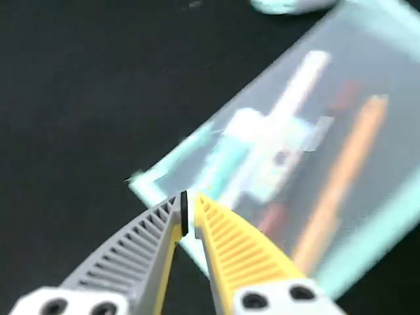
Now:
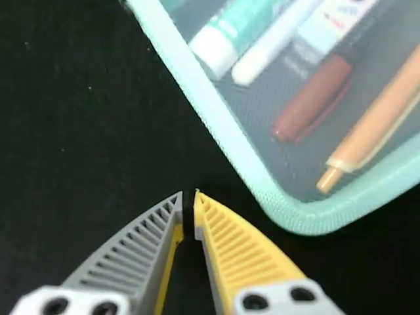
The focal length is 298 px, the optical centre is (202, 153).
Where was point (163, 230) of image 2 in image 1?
on the gripper
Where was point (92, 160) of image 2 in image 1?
hidden
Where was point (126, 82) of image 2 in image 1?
hidden
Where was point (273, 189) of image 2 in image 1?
hidden
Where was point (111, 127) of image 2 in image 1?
hidden
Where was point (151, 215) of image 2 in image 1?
on the gripper
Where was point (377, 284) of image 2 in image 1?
out of view
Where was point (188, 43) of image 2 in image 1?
hidden
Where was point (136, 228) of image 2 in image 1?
on the gripper
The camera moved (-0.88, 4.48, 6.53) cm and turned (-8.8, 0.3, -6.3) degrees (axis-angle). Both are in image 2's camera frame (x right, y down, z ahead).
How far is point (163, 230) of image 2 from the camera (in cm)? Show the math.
Same point in image 1: it moves with the camera, so can't triangulate
Estimated depth: about 10.6 cm
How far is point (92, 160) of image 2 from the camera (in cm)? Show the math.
Same point in image 1: hidden, so can't triangulate
Estimated depth: about 14.2 cm
